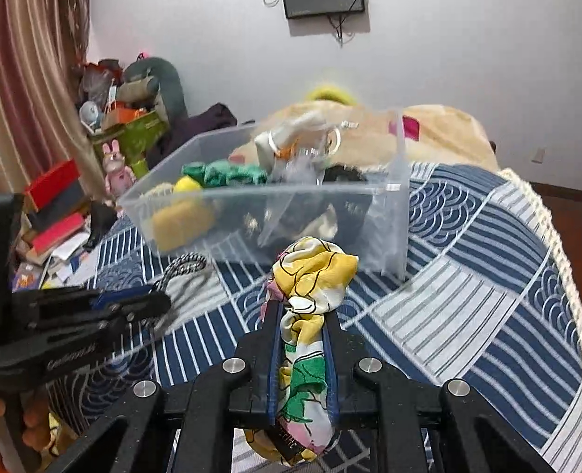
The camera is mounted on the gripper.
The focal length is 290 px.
From the look of it, point x=327, y=38 is 1.223 m from the camera.
For point x=269, y=265 versus point x=115, y=130, the deeper object is point x=115, y=130.
Point x=68, y=297 sits 0.169 m from the camera.
Of point x=403, y=69 and point x=507, y=224, the more remote from the camera is point x=403, y=69.
The camera sees point x=447, y=365 at a depth of 0.132 m.
